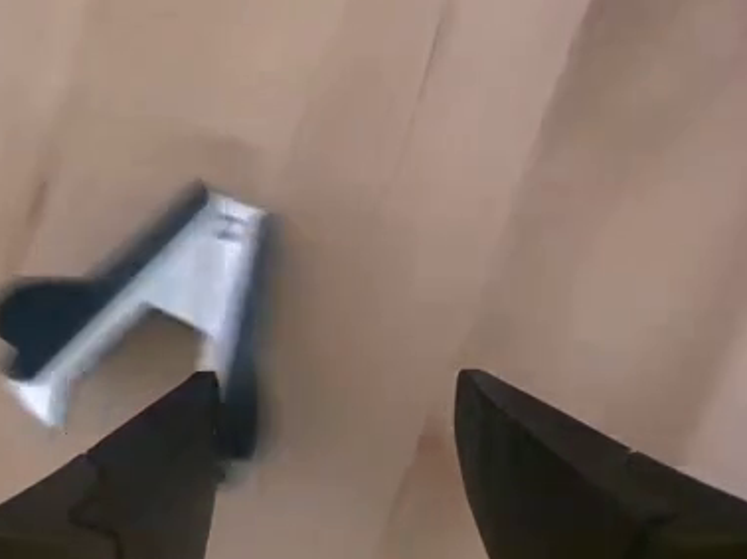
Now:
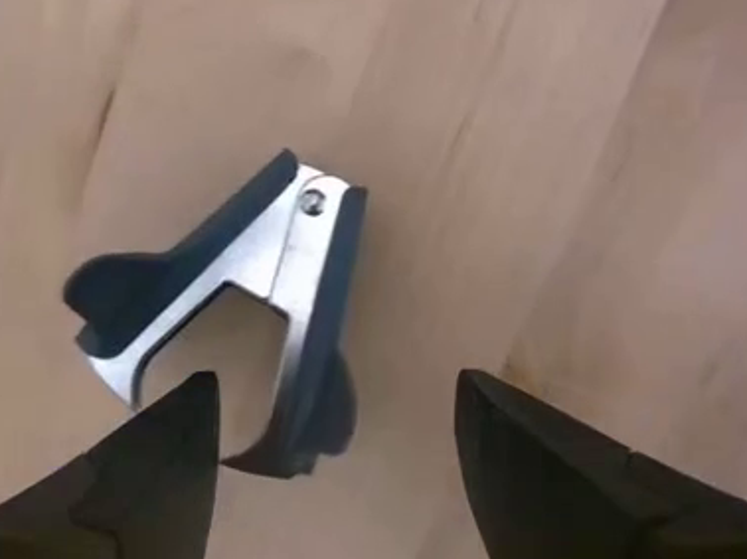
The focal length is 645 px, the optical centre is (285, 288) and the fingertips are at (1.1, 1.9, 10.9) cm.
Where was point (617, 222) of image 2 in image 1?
[523, 281]
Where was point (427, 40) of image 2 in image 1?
[345, 128]
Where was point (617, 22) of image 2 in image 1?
[512, 114]
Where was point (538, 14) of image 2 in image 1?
[443, 107]
